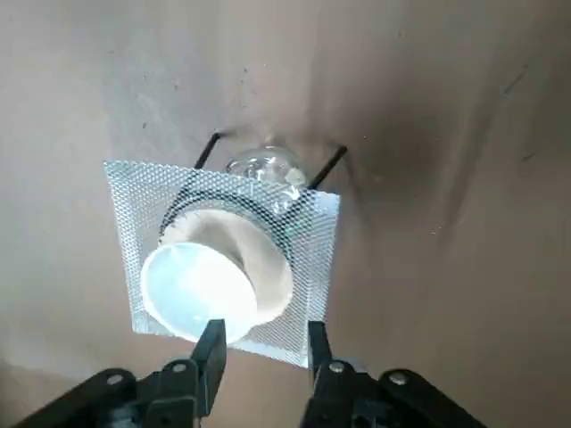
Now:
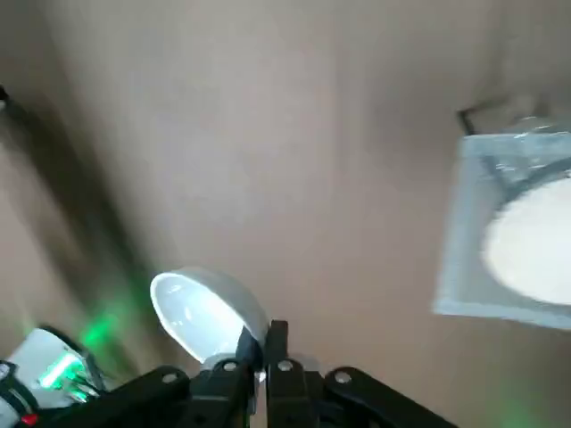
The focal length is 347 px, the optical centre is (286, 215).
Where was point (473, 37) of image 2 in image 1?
[209, 64]
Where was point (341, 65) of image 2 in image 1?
[98, 73]
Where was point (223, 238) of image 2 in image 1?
[12, 240]
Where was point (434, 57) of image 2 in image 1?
[181, 78]
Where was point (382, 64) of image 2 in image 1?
[136, 78]
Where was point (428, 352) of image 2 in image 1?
hidden
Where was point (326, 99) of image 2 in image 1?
[89, 105]
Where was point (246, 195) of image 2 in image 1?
[28, 196]
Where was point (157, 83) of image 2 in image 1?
out of view
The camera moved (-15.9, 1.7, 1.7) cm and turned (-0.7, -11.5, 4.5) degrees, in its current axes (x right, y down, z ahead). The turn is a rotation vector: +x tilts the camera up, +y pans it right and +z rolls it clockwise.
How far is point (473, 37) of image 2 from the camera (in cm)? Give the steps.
Same point in image 1: (209, 64)
Lens distortion: small
With the camera's turn undone = (209, 64) rotated by (0.7, 11.5, -4.5) degrees = (268, 67)
Parallax in x = 268 − 473 = -205 px
Pixels from centre = 268 − 286 = -18 px
Depth = (focal length × move right − pixels from centre × move ahead) / parallax = (347 × (-15.9) − (-18) × 1.7) / (-205) = (-5517.3 − (-30.6)) / (-205) = -5486.7 / (-205) = 26.8 cm
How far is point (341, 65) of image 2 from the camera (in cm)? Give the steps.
Same point in image 1: (98, 73)
Lens distortion: small
With the camera's turn undone = (98, 73) rotated by (0.7, 11.5, -4.5) degrees = (170, 92)
Parallax in x = 170 − 341 = -171 px
Pixels from centre = 170 − 286 = -116 px
Depth = (focal length × move right − pixels from centre × move ahead) / parallax = (347 × (-15.9) − (-116) × 1.7) / (-171) = (-5517.3 − (-197.2)) / (-171) = -5320.1 / (-171) = 31.1 cm
